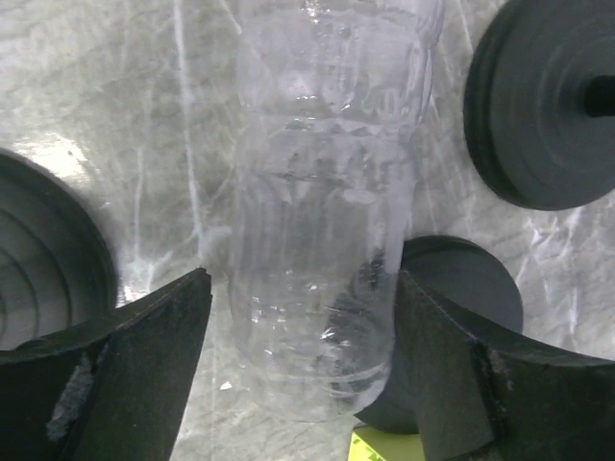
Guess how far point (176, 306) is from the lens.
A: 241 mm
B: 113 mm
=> B
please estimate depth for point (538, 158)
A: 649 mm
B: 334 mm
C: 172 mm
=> C
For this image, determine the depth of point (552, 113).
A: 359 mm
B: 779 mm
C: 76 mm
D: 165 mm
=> D
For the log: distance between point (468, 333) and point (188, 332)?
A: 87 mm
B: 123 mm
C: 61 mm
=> A
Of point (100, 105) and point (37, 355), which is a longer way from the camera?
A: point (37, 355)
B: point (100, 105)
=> B
